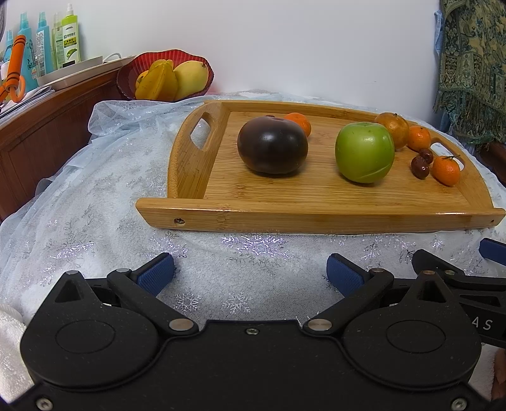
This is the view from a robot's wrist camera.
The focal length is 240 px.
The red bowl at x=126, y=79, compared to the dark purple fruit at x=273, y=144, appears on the left side in the image.
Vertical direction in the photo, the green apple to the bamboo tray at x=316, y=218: down.
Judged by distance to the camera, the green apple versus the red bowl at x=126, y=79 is closer.
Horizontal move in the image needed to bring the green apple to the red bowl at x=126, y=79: left.
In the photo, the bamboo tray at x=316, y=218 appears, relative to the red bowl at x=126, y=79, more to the right.
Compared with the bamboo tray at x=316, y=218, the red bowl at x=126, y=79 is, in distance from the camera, farther.
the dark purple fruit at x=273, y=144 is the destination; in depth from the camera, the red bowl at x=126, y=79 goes closer
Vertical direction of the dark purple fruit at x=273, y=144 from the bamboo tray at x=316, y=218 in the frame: up
